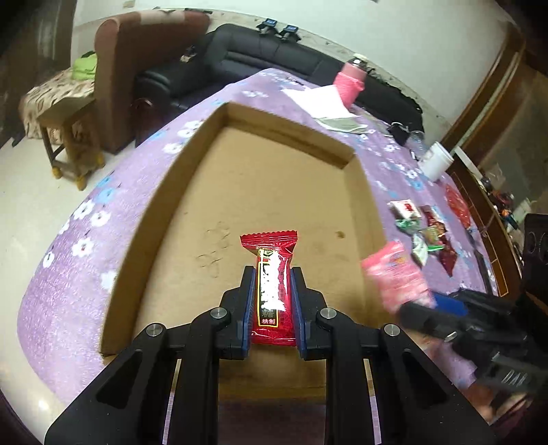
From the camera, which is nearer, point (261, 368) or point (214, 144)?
point (261, 368)

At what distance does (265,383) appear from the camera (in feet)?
0.377

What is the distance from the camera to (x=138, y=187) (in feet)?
0.539

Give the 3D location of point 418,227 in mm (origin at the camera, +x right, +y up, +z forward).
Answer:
(256, -7, 303)

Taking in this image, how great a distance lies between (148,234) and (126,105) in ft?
4.359

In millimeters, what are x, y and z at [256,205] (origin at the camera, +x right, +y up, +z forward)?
(-15, 18, 207)

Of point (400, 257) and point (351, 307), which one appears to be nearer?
point (400, 257)

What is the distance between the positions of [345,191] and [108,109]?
51.86 inches

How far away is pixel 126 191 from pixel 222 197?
0.309ft

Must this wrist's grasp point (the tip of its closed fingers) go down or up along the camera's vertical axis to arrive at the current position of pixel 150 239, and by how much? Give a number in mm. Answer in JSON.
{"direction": "up", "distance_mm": 24}

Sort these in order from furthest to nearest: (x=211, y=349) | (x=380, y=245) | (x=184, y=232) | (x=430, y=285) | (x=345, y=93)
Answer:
(x=345, y=93), (x=430, y=285), (x=380, y=245), (x=184, y=232), (x=211, y=349)

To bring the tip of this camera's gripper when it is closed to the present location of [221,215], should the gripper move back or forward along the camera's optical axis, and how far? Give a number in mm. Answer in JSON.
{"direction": "forward", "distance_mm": 55}

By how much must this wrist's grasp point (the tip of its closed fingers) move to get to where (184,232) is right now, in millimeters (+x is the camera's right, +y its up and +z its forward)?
(-71, 27, 32)

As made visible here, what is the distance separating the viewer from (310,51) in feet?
3.698

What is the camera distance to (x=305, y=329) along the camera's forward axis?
75 mm

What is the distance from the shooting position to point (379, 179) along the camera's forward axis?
1.147 feet

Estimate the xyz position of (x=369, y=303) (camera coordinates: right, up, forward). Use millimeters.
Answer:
(92, -75, 173)

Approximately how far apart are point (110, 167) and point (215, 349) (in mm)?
1435

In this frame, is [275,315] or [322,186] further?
[322,186]

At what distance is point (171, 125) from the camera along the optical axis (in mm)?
236

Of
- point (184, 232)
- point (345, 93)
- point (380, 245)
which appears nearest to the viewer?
point (184, 232)

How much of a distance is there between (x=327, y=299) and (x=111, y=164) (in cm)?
145.0

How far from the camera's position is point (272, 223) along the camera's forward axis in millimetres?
200

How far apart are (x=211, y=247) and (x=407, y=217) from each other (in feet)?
0.912

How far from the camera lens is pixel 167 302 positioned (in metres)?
0.128

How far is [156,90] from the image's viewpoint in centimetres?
88.5

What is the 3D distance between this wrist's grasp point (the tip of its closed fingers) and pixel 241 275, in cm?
3.7
